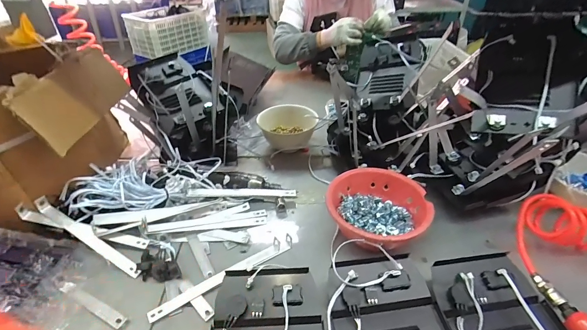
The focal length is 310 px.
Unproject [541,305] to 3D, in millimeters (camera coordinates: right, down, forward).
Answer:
(346, 196, 434)

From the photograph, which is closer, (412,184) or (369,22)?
(412,184)

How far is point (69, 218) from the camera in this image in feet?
1.798

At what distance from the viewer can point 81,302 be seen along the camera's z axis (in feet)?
1.493

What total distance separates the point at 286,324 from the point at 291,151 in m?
0.464

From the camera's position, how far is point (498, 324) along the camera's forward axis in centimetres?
44.4

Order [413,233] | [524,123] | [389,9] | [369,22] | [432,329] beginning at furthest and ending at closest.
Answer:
[389,9] > [369,22] > [524,123] > [413,233] > [432,329]

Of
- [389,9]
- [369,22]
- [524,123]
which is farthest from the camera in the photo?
[389,9]

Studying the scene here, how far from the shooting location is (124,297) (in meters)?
0.473

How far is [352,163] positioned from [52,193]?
584 mm

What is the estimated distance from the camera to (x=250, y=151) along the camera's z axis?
2.626 feet

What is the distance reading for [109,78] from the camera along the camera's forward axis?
2.111ft

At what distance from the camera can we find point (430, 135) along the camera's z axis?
25.47 inches

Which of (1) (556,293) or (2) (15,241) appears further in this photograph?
(2) (15,241)

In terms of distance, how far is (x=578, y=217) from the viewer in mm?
510

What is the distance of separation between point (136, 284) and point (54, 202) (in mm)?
235

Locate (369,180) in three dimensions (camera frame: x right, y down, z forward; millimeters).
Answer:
(151, 31, 614)

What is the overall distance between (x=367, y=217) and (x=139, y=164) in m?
0.473

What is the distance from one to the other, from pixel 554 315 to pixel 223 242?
0.504 metres

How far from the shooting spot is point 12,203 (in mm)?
533

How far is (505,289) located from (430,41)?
240.9 cm

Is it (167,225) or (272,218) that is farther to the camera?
(272,218)

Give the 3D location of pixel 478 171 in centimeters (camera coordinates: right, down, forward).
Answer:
(35.7, 1.3, 60.3)
